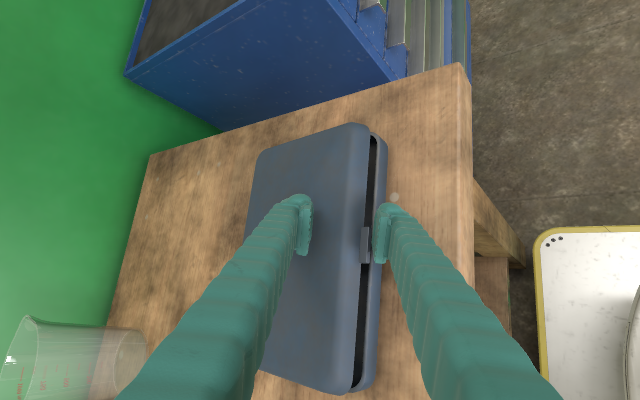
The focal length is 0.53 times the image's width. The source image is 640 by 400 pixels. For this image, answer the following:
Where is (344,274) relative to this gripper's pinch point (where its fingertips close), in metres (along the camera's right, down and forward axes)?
(0.001, 0.040, -0.007)

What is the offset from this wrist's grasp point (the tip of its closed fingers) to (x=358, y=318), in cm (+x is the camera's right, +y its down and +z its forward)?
(1.8, 9.2, 3.4)

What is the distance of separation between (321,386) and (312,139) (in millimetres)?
232

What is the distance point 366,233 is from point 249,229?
0.508 feet

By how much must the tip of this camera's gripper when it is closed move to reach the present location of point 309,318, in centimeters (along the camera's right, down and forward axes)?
(-2.9, 8.1, 0.1)

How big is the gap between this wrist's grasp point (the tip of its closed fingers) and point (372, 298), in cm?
7.3

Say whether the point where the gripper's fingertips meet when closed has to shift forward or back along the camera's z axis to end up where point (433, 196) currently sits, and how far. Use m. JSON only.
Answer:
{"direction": "forward", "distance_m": 0.028}

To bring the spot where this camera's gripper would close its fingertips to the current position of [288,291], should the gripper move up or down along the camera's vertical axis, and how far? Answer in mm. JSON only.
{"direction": "down", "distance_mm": 64}

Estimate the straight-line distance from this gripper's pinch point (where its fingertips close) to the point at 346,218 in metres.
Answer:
0.01

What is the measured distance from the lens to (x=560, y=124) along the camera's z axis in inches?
42.39

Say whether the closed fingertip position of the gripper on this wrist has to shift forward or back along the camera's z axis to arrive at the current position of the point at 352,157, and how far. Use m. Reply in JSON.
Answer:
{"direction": "forward", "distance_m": 0.022}

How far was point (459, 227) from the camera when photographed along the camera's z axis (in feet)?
1.01

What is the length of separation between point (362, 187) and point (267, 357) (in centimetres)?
18.3

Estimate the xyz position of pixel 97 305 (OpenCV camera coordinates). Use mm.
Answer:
(-402, 191, 624)

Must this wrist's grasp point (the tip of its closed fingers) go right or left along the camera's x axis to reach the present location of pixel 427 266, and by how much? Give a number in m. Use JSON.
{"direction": "right", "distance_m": 0.032}

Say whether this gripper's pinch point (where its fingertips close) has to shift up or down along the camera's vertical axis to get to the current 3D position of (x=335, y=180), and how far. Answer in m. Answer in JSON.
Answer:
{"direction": "up", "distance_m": 0.042}

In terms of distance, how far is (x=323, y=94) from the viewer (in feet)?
2.20

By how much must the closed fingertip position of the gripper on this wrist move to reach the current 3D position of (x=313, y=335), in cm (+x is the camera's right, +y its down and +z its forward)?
(-2.5, 9.2, -0.7)

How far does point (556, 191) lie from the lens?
1.03m

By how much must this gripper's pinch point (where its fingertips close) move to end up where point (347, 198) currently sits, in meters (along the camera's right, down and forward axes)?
(0.005, -0.025, 0.011)
